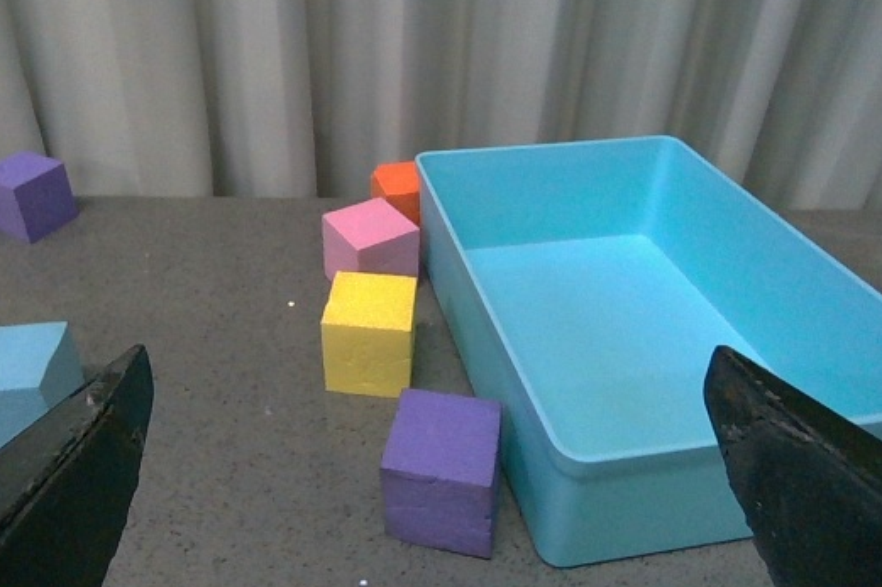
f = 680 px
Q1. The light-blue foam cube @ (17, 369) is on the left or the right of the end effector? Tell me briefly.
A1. My answer: left.

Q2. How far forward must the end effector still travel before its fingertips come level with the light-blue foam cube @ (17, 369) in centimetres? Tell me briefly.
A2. 22.7 centimeters along the approach axis.

